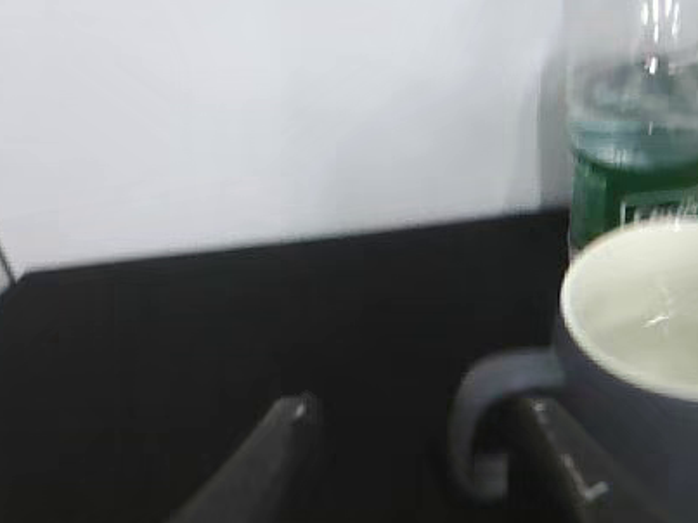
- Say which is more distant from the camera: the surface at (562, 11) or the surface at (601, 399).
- the surface at (562, 11)
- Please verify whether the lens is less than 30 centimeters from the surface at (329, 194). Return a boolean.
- false
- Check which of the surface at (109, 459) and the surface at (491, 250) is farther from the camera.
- the surface at (491, 250)
